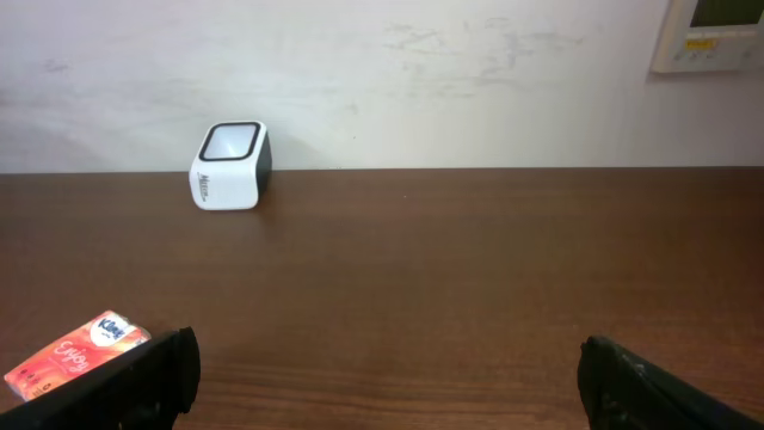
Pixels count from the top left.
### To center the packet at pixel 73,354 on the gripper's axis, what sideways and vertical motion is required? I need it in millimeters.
Go 227 mm to the left and 141 mm down.

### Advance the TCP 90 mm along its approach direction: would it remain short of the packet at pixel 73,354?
Yes

